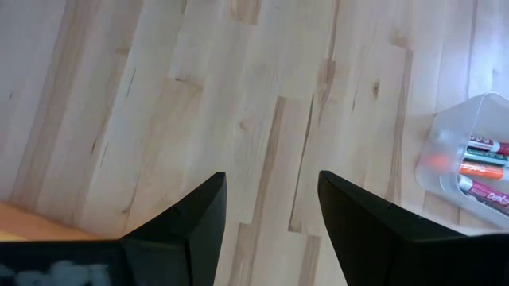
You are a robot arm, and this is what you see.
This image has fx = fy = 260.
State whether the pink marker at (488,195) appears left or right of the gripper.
For the pink marker at (488,195), it's right.
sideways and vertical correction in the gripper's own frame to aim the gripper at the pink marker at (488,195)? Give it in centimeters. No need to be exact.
It's 30 cm to the right and 13 cm down.
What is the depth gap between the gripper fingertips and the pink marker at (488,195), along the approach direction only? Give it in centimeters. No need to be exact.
The pink marker at (488,195) is 19 cm ahead.
